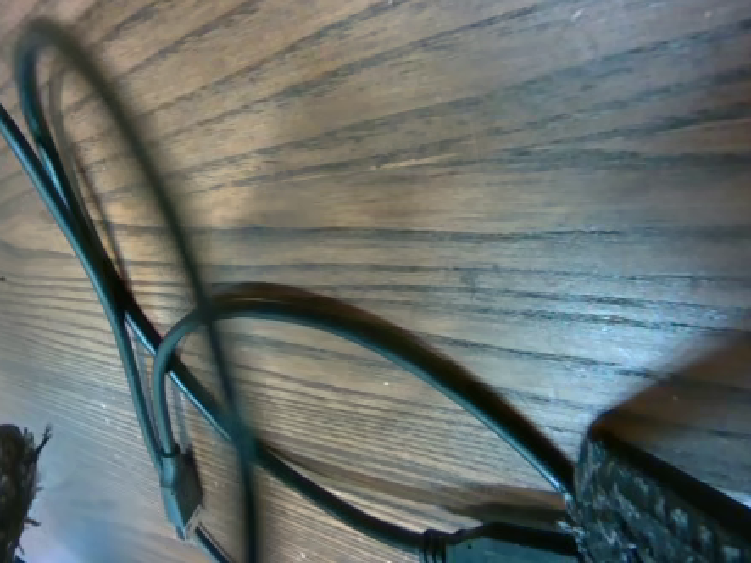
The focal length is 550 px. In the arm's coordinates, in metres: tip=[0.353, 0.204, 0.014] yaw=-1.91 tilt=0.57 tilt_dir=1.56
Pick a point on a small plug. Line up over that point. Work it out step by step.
Small plug: pixel (182, 492)
Going straight down, the gripper lands at: (384, 359)
Gap right in the picture ≈ -0.073 m
Gap up in the picture ≈ -0.103 m
Picture right, in the arm's axes = (cos(yaw), sin(yaw)) = (cos(-1.91), sin(-1.91)) = (-0.333, -0.943)
Picture up, in the arm's axes = (-sin(yaw), cos(yaw)) = (0.943, -0.333)
Move = gap right × picture right + gap up × picture up = -0.073 × (-0.333, -0.943) + (-0.103) × (0.943, -0.333) = (-0.073, 0.103) m
Target = tip + move = (0.353, 0.204) + (-0.073, 0.103) = (0.280, 0.307) m
Distance to move = √((-0.073)² + 0.103²) = 0.126 m
Lined up before the move (within 0.02 m)? 0.126 ≥ 0.02, so no
